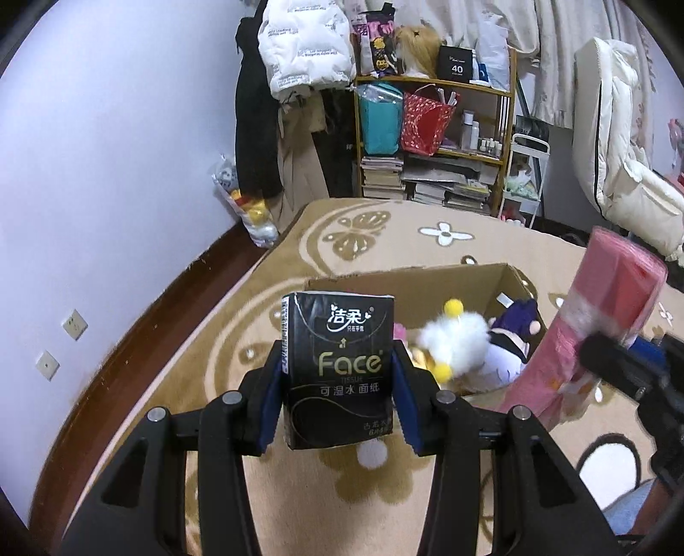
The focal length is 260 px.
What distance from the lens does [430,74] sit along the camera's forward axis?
821 millimetres

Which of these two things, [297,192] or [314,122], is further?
[297,192]

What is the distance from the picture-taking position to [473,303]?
31.5 cm

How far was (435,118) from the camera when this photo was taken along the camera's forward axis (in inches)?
33.44

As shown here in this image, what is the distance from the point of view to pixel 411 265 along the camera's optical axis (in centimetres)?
43.5

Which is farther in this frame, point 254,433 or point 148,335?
point 148,335

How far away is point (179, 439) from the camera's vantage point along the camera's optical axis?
0.060m

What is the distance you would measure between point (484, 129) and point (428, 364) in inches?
51.83

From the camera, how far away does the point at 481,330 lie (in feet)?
0.654

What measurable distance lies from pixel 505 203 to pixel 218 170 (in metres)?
1.329

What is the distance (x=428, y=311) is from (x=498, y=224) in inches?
15.34

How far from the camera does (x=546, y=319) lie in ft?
1.073

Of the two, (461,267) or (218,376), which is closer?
(461,267)

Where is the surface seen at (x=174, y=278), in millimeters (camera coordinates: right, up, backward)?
(-733, 5, -1015)

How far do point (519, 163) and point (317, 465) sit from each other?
1.399 metres

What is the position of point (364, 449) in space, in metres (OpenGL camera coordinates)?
(0.028, -0.180, -0.238)

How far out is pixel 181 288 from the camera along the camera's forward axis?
1.037 m
